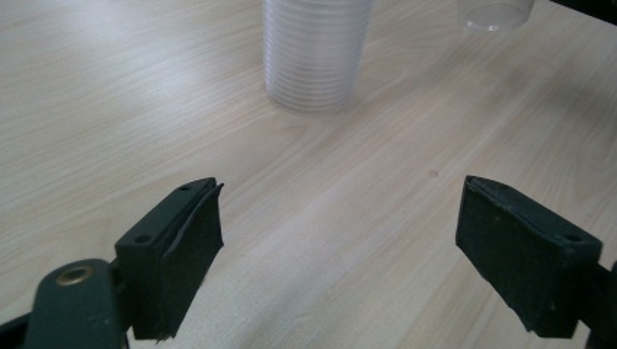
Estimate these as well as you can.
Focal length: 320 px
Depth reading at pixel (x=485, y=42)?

Maybe 333 mm.

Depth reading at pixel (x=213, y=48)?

Maybe 278 mm.

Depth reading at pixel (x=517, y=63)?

Maybe 312 mm.

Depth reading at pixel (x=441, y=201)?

Maybe 198 mm.

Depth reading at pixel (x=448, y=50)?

Maybe 315 mm.

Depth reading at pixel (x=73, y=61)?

Maybe 250 mm.

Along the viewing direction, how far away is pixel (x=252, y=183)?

193 mm or so.

